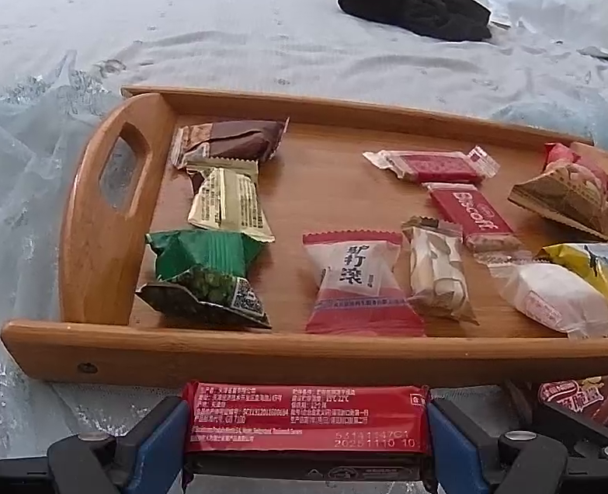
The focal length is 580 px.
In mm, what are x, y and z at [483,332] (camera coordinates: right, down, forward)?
(78, 37, 241)

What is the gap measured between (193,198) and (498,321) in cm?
15.5

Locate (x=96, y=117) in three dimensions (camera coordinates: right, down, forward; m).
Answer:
(-0.131, -0.083, 0.346)

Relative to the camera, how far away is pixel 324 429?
5.26 inches

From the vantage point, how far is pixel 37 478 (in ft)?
0.286

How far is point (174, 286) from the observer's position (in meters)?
0.205

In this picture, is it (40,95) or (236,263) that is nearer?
(236,263)

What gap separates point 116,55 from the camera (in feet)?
1.698

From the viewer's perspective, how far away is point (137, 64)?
19.98 inches

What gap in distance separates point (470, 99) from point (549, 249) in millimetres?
302

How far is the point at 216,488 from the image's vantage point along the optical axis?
170mm

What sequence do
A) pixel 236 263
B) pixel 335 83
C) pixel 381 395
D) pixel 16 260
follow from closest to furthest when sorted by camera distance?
pixel 381 395 → pixel 236 263 → pixel 16 260 → pixel 335 83

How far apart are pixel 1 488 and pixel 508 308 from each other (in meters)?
0.226

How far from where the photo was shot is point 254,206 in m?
0.284

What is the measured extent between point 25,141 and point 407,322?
0.240 m

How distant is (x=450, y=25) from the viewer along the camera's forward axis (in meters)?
0.794

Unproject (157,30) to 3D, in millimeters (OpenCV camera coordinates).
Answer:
(-167, -247, 616)

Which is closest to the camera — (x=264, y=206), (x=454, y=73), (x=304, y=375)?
(x=304, y=375)

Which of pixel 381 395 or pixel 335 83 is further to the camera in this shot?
pixel 335 83

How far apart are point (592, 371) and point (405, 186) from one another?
169 mm

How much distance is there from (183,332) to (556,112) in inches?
15.18

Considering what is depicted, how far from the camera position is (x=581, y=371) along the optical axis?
0.212 metres

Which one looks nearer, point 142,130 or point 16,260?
point 16,260
